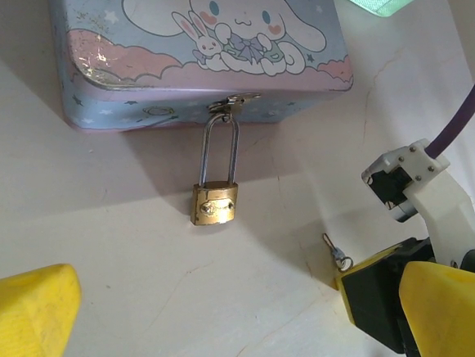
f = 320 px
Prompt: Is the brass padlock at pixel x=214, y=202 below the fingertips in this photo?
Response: No.

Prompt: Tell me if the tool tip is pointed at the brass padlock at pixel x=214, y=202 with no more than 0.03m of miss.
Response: No

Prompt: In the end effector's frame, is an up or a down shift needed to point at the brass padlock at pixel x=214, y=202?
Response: Shift down.

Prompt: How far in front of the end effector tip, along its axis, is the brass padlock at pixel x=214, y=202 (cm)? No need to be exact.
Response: 10cm ahead.

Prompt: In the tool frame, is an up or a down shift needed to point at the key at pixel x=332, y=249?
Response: Move down.

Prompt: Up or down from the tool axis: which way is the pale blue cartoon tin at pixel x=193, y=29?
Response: Go up.

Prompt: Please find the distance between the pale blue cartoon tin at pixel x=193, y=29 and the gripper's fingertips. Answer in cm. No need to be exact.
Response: Distance is 12cm.

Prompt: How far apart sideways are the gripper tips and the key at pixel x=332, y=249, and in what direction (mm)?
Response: Around 81mm to the right.

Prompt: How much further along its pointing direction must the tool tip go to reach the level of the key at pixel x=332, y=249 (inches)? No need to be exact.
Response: Around 6in forward.

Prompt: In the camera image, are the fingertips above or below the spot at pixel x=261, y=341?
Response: The fingertips appear above the spot at pixel x=261, y=341 in the camera image.

